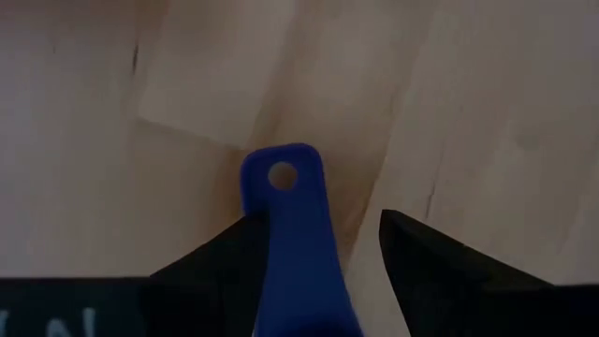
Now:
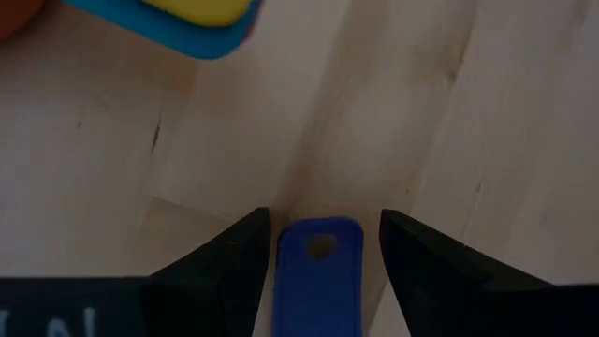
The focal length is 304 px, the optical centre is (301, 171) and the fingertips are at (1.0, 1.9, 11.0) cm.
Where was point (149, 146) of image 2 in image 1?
[129, 69]
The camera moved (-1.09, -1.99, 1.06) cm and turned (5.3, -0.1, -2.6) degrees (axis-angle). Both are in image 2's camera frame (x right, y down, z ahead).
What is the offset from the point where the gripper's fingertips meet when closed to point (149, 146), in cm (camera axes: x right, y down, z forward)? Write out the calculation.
Same point in image 1: (129, 69)
Lens distortion: small
Without the rotation = (129, 69) rotated by (-5.3, 0.1, 2.6) degrees = (138, 92)
Parallax in y = 92 - 146 = -54 px
Pixels from centre = 92 - 171 = -79 px
Depth = (focal length * move down - pixels from centre * move ahead) / parallax = (304 * (-1.99) - (-79) * 1.06) / (-54) = (-604.96 - (-83.74)) / (-54) = -521.22 / (-54) = 9.7 cm
Right of the camera = (x - centre x) * depth / focal length = (149 - 301) * 9.7 / 304 = -4.8 cm
Down from the camera = (y - centre y) * depth / focal length = (146 - 171) * 9.7 / 304 = -0.8 cm
Offset = (right, down, depth) - fingertips = (-4.8, -0.8, 9.7) - (1.0, 1.9, 11.0) = (-5.8, -2.7, -1.3) cm
Between the fingers? no
